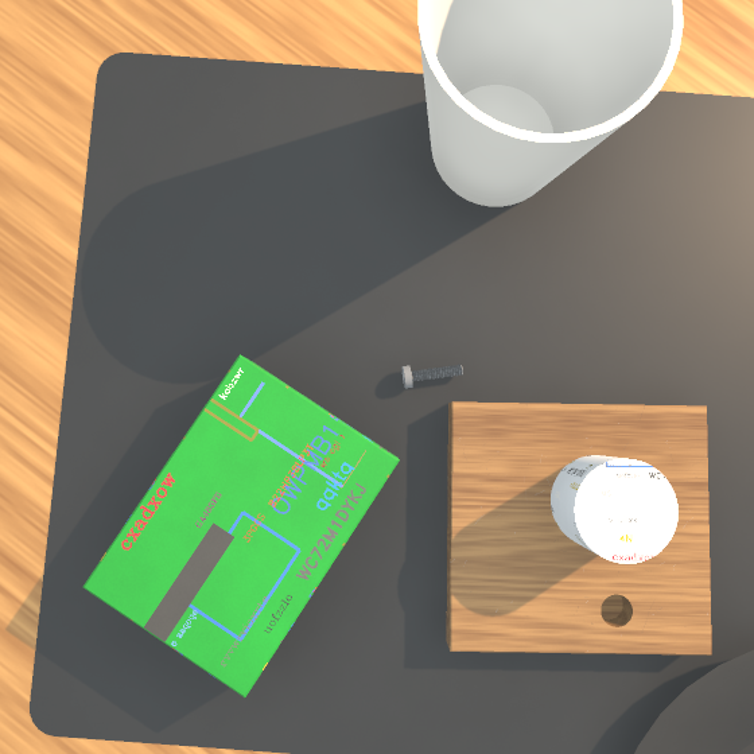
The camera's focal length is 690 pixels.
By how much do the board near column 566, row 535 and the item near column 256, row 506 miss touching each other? 22 mm.
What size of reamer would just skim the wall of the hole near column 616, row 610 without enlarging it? 13 mm.
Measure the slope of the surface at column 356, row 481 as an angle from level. 0°.
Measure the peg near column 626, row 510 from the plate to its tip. 33 mm.
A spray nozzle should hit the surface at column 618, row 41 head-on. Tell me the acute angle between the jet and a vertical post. 82°.
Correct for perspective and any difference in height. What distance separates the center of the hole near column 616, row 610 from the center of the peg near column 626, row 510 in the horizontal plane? 44 mm.
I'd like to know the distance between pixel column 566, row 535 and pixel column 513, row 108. 185 mm.
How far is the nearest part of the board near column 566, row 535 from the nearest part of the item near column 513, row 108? 85 mm.
